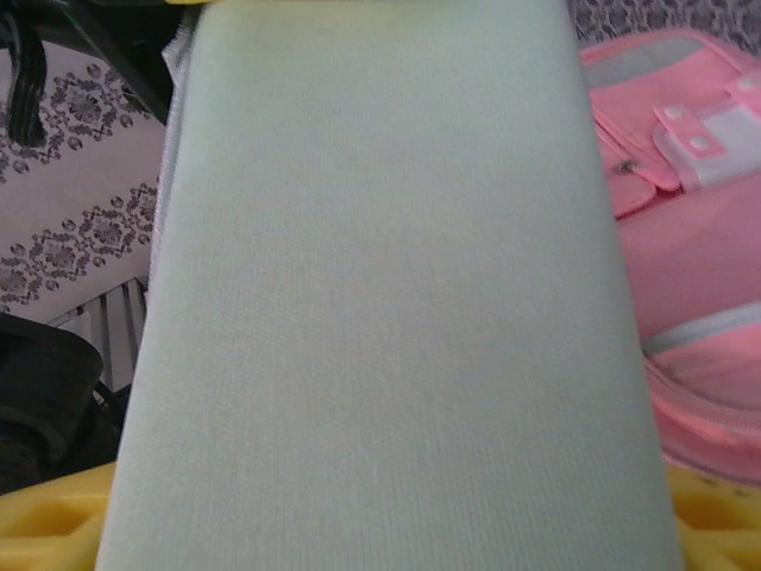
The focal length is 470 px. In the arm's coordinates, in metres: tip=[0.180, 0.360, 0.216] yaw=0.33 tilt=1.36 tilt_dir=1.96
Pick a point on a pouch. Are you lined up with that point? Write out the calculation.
Pouch: at (702, 256)
Going straight down, the gripper lands at: (383, 467)
Offset right in the image ≈ 0.161 m
Offset up in the image ≈ 0.168 m
Image right, in the arm's axes = (cos(yaw), sin(yaw)) = (cos(0.33), sin(0.33)) = (0.946, 0.324)
Image up, in the arm's axes = (-sin(yaw), cos(yaw)) = (-0.324, 0.946)
Move = offset right * image right + offset up * image up = 0.161 * (0.946, 0.324) + 0.168 * (-0.324, 0.946) = (0.098, 0.211) m
New position = tip + move = (0.180, 0.360) + (0.098, 0.211) = (0.278, 0.571) m
Distance to move = sqrt(0.098^2 + 0.211^2) = 0.233 m
Lined up (within 0.02 m)? 0.233 >= 0.02, so no
